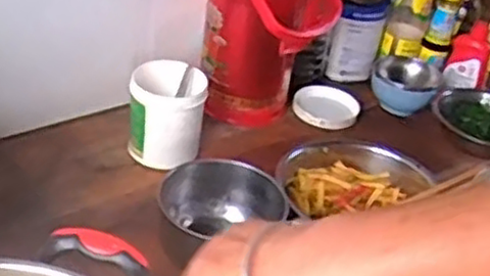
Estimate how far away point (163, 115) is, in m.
1.066
